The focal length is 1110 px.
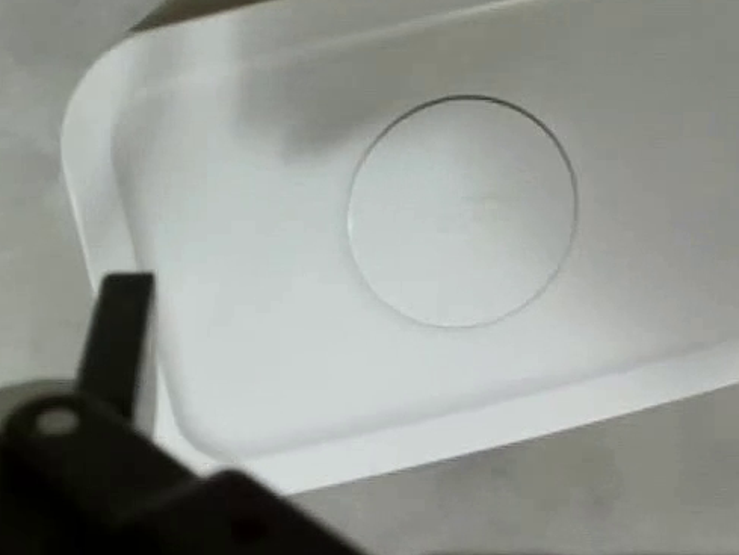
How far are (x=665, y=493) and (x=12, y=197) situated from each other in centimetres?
27.2

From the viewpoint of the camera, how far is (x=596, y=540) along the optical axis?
1.473 ft

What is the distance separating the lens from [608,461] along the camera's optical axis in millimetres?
442

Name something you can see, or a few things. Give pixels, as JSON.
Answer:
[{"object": "lid", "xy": [467, 206]}]

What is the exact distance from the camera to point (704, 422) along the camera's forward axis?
0.445 metres

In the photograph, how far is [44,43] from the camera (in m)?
0.361

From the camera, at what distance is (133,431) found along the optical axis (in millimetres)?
114

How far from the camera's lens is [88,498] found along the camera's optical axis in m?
0.102

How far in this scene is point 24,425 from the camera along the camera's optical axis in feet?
0.368

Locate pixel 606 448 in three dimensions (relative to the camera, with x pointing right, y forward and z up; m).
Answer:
(0.089, 0.440, -0.064)

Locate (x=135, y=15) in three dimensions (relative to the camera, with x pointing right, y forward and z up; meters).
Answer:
(-0.079, 0.365, 0.089)

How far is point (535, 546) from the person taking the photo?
444 mm
